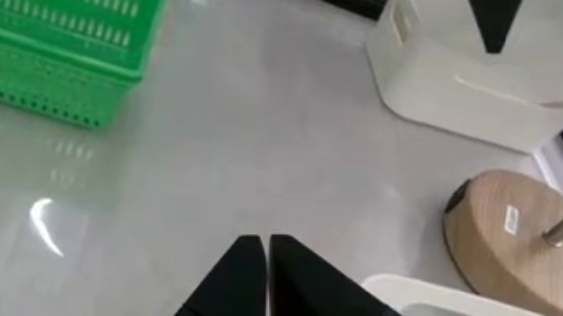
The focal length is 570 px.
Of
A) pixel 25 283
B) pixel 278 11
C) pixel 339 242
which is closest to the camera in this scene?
pixel 25 283

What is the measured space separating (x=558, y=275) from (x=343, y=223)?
0.497 ft

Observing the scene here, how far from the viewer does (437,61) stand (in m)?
0.514

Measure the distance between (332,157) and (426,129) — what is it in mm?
134

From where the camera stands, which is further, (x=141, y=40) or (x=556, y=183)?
(x=556, y=183)

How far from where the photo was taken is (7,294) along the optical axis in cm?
26.9

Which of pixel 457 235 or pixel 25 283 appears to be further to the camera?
pixel 457 235

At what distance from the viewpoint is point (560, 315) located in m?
0.385

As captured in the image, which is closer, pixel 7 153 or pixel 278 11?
pixel 7 153

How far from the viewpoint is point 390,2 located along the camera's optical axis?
569 mm

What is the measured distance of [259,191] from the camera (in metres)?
0.395

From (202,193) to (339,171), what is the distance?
0.124 meters

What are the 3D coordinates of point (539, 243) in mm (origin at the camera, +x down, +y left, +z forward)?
(62, -184, 423)

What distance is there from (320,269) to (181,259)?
250mm

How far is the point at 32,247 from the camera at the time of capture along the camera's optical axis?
29.2 centimetres

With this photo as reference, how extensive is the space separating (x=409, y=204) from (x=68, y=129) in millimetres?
262

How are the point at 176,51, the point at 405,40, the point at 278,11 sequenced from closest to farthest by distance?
1. the point at 176,51
2. the point at 405,40
3. the point at 278,11

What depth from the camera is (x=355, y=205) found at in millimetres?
426

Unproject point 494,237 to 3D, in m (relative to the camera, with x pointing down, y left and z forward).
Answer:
(0.055, -0.147, 0.408)

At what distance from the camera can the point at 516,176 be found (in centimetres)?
47.5

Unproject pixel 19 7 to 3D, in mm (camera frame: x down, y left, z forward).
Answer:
(-117, 203, 424)

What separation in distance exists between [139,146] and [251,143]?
0.291 ft

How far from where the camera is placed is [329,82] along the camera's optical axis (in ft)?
1.765
